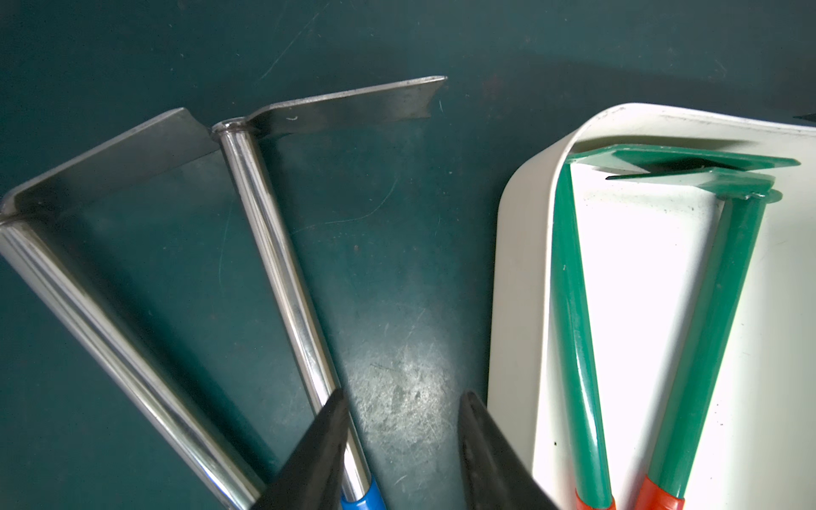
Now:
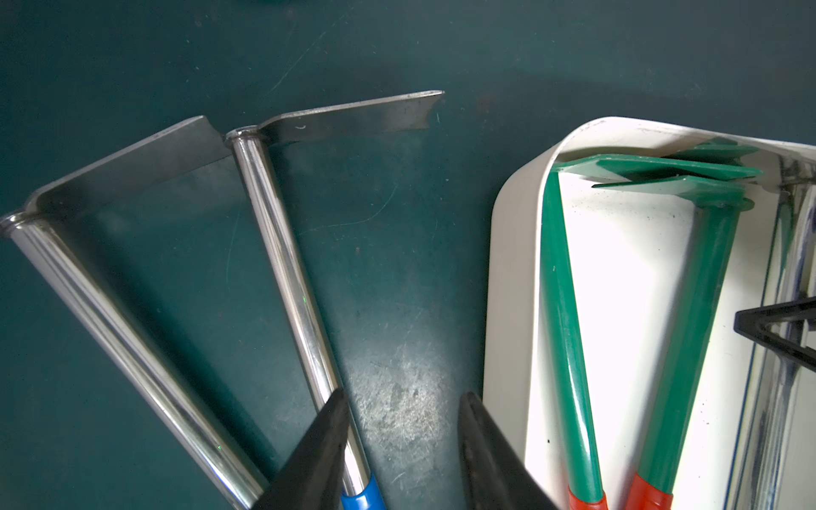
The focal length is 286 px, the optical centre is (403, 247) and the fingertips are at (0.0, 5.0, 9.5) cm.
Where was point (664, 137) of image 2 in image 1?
[689, 124]
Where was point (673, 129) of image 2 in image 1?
[700, 116]
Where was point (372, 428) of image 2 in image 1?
[372, 431]
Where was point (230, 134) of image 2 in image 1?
[217, 127]
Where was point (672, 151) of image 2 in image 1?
[697, 140]
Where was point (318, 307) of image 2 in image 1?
[314, 308]
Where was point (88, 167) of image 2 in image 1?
[65, 164]
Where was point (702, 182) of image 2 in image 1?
[727, 174]
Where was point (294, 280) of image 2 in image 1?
[288, 280]
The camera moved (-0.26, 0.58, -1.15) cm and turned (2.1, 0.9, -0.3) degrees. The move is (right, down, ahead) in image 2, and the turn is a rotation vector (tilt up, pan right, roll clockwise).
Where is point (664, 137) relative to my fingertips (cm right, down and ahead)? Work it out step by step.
Match in image 1: (689, 124)
Lens distortion: small, but non-square pixels can throw off triangulation
Depth ~ 17.0 cm
Right of the camera ~ 15.5 cm
Down from the camera ~ -6.2 cm
Offset = (right, down, depth) - fingertips = (15.5, -6.2, 17.0) - (0.0, 5.0, 9.5) = (15.5, -11.2, 7.5) cm
Between the fingers? no
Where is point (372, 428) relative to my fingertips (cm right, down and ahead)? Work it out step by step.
Match in image 1: (372, 431)
Lens distortion: small
Without the rotation = (372, 431) rotated by (-2.1, -0.9, 0.3) degrees = (366, 446)
Shift in y = 446 - 428 = 18 px
Pixels from centre = 446 - 247 = 199 px
Depth = (focal length * move down - pixels from centre * move ahead) / shift = (286 * 0.58 - 199 * (-1.15)) / 18 = (165.88 - (-228.85)) / 18 = 394.73 / 18 = 21.9 cm
Right of the camera ~ -2.4 cm
Down from the camera ~ 13.0 cm
Offset = (right, down, depth) - fingertips = (-2.4, 13.0, 21.9) - (0.0, 5.0, 9.5) = (-2.4, 8.0, 12.4) cm
Between the fingers? no
